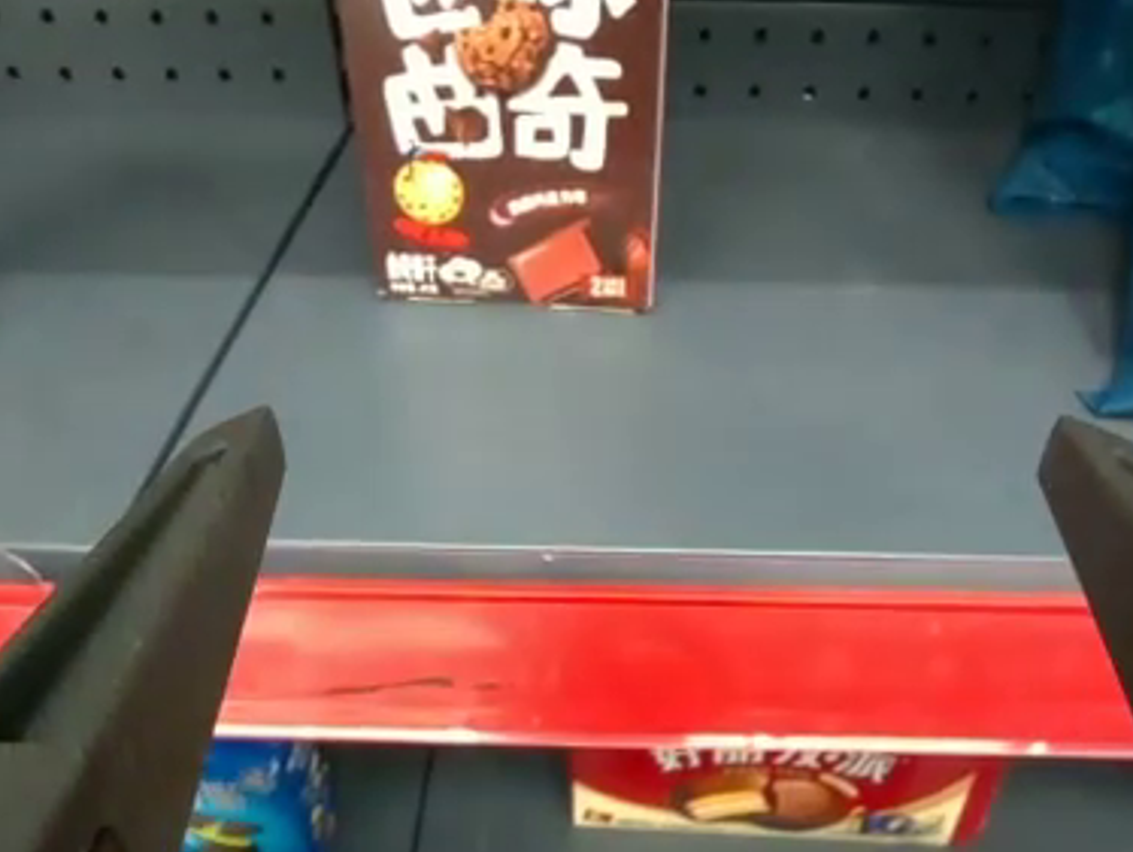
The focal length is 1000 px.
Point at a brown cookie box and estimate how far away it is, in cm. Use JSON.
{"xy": [498, 19], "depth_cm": 25.9}
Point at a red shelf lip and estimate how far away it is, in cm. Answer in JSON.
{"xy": [383, 659], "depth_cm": 23.8}
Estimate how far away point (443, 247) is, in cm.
30.5
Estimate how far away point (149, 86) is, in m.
0.449
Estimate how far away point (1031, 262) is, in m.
0.360
